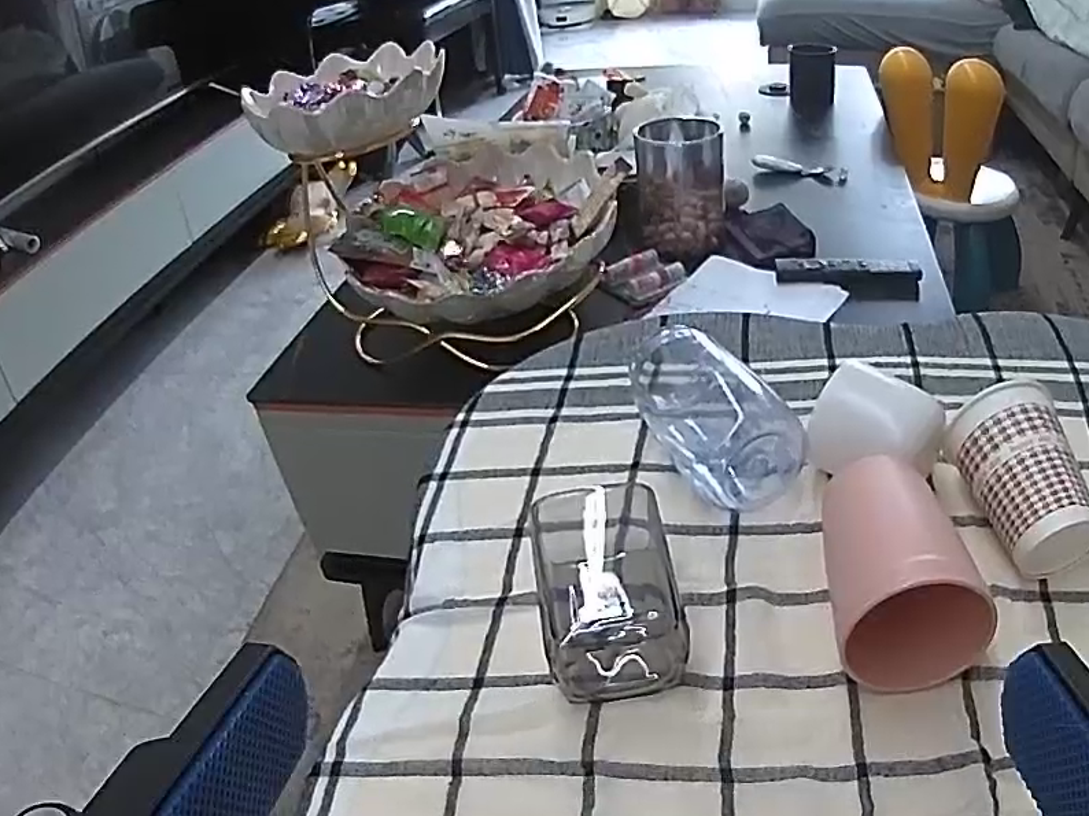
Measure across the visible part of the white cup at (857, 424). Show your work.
Real size ≈ 7.1 cm
Endpoints: (814, 402), (930, 461)
Apparent size = √((930 - 814)² + (461 - 402)²) = 130 px
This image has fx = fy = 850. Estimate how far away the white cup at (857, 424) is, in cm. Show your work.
Distance from the camera = focal length · real size / apparent size = 850 · 7.1 / 130 = 46.4 cm
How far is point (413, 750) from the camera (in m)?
0.348
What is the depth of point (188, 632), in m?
0.999
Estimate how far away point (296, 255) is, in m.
1.950
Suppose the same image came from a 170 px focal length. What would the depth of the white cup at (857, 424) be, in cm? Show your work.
Distance from the camera = focal length · real size / apparent size = 170 · 7.1 / 130 = 9.3 cm
